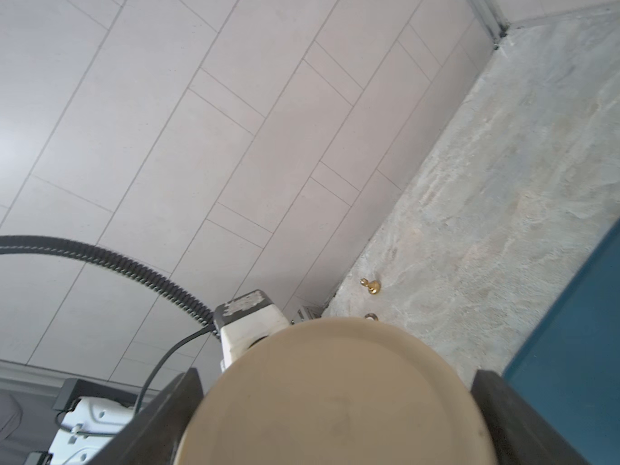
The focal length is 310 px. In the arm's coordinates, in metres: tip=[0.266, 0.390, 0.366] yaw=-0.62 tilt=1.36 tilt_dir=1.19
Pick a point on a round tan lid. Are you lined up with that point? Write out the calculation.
Round tan lid: pixel (386, 418)
Going straight down, the gripper lands at: (336, 386)
Error right in the picture ≈ 0.021 m
Error up in the picture ≈ -0.012 m
Picture right, in the arm's axes = (cos(yaw), sin(yaw)) = (cos(-0.62), sin(-0.62)) = (0.814, -0.581)
Picture up, in the arm's axes = (-sin(yaw), cos(yaw)) = (0.581, 0.814)
Move = error right * picture right + error up * picture up = 0.021 * (0.814, -0.581) + (-0.012) * (0.581, 0.814) = (0.010, -0.022) m
Goal = tip + move = (0.266, 0.390) + (0.010, -0.022) = (0.276, 0.368) m
Distance to move = sqrt(0.010^2 + (-0.022)^2) = 0.024 m
Lined up (within 0.02 m)? 0.024 >= 0.02, so no
